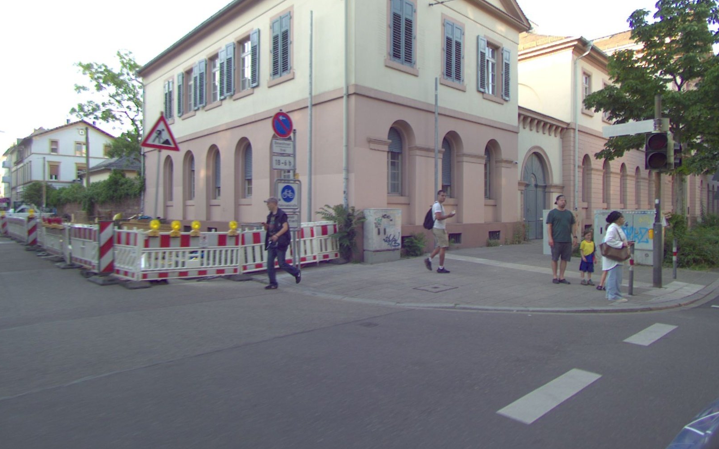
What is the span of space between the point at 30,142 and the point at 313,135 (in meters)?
61.9

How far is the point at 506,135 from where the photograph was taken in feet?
57.5

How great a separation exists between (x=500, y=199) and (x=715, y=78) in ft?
23.7

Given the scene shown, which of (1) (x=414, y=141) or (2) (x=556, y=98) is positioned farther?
(2) (x=556, y=98)

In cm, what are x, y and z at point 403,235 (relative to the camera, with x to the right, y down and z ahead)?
(133, 32, 1354)

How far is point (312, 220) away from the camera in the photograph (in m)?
13.3

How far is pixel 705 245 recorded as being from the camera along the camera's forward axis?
42.1ft

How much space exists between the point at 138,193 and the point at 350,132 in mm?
16872

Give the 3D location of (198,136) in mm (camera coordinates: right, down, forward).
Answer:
(-6928, -3667, 18782)

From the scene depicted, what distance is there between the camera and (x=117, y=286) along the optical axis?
28.0ft

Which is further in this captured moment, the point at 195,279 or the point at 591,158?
the point at 591,158

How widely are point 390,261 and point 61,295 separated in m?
7.56

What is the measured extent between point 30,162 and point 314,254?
64033 mm

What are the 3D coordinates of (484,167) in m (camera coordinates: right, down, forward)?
(4.57, -2.01, 16.42)

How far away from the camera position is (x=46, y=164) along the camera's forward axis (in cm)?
5834

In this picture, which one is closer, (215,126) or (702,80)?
(702,80)

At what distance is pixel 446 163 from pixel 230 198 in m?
8.15

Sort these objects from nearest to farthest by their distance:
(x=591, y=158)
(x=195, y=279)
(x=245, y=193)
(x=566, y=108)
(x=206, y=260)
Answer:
(x=195, y=279) → (x=206, y=260) → (x=245, y=193) → (x=566, y=108) → (x=591, y=158)

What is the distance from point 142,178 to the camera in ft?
78.2

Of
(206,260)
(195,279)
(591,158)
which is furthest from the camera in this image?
(591,158)

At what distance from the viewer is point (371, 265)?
11.4 m

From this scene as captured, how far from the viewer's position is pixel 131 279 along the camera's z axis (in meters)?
8.64

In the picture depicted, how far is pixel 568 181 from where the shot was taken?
22.4 meters
